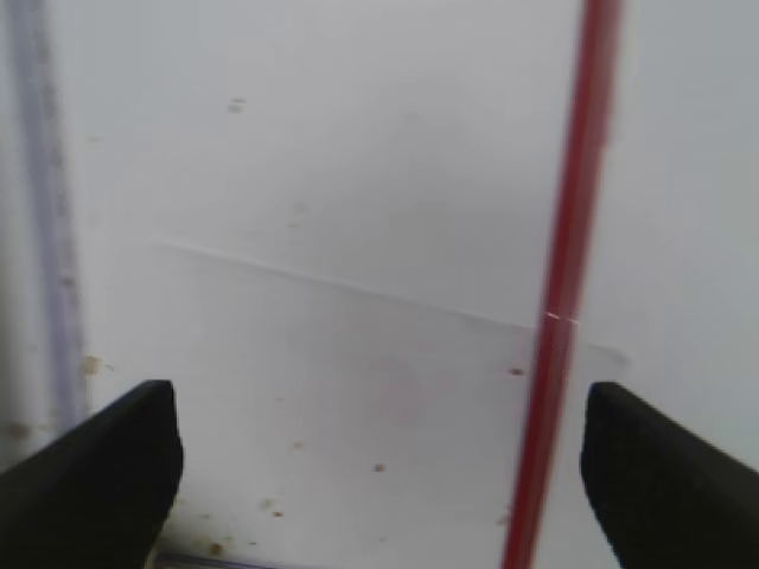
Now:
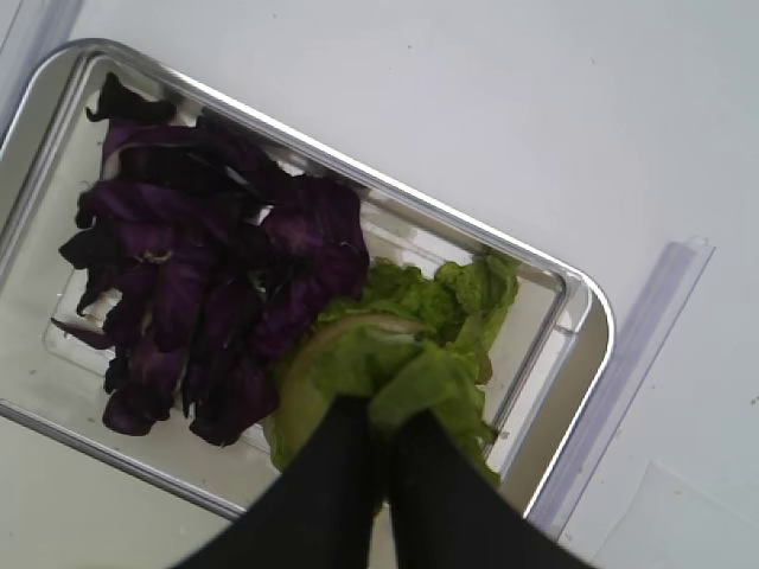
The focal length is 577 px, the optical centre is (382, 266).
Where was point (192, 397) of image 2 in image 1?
out of view
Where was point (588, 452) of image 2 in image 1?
[71, 254]
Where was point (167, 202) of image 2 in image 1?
out of view
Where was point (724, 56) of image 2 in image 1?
out of view
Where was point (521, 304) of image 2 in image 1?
out of view
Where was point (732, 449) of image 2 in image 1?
[250, 187]
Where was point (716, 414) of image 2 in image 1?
[205, 144]
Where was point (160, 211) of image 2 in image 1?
out of view
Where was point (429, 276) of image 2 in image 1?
out of view
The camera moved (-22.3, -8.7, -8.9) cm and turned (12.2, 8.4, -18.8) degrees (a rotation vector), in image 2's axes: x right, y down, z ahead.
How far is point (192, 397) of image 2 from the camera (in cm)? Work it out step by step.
Match in image 1: out of view, so can't triangulate
Depth by eye ≈ 24.2 cm
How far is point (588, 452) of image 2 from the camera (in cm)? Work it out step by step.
Match in image 1: (71, 254)
Lens distortion: small
Corrected for the turn = (71, 254) rotated by (-12.2, -8.4, 18.8) degrees = (-44, 256)
Shift in x = -44 - 588 = -632 px
Pixels from centre = -44 - 382 = -426 px
Depth = (focal length · move right - pixels from centre · move ahead) / shift = (577 · (-22.3) - (-426) · (-8.9)) / (-632) = (-12867.1 - 3791.4) / (-632) = -16658.5 / (-632) = 26.4 cm
